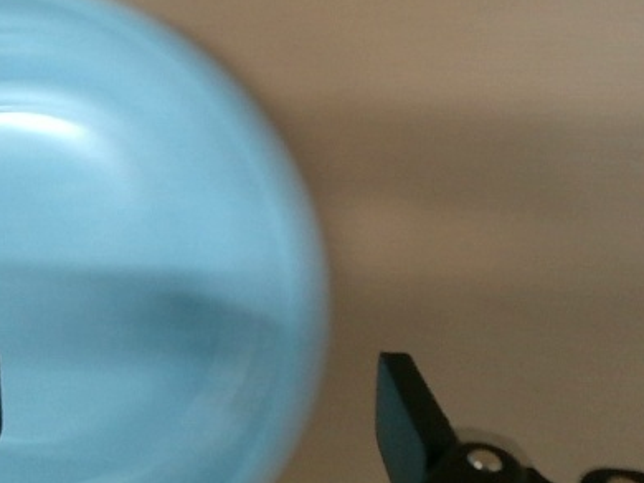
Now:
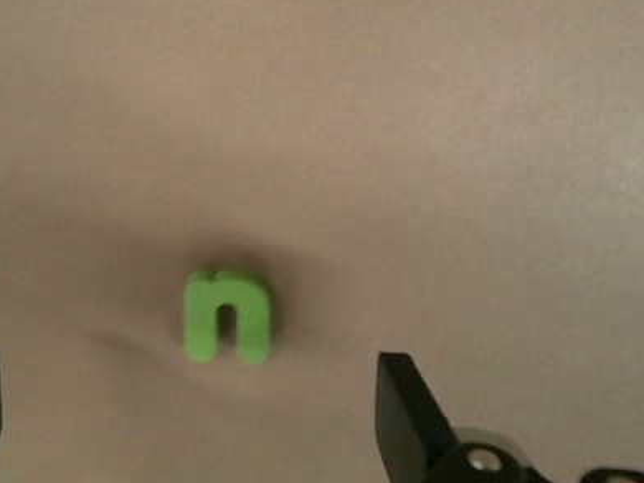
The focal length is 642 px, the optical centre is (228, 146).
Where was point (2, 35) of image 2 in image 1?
out of view
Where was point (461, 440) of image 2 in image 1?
on the gripper
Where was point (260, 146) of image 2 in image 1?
out of view
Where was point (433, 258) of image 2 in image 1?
out of view
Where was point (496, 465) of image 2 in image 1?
on the gripper
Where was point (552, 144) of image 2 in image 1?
out of view
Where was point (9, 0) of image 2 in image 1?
out of view
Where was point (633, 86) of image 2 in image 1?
out of view
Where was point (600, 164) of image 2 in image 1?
out of view
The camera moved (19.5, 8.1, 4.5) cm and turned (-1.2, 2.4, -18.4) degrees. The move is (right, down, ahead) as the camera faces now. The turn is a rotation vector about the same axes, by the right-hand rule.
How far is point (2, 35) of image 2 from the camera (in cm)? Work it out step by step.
Same point in image 1: out of view, so can't triangulate
Depth ~ 17.3 cm
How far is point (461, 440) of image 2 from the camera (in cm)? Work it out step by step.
Same point in image 1: it moves with the camera, so can't triangulate
Depth ~ 11.3 cm
